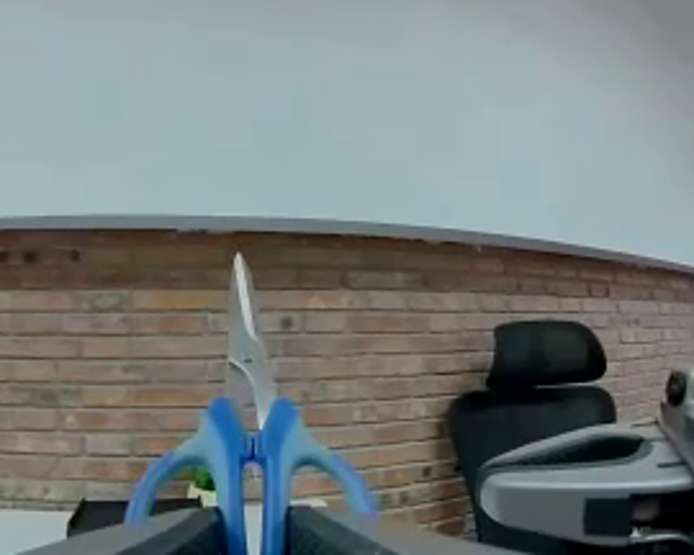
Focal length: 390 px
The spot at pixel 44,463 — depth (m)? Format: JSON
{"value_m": 0.685}
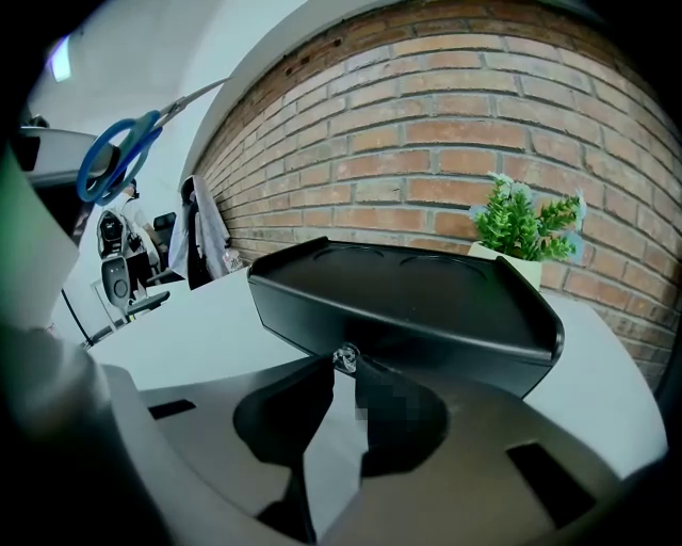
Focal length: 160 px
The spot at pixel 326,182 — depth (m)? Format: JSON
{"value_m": 0.403}
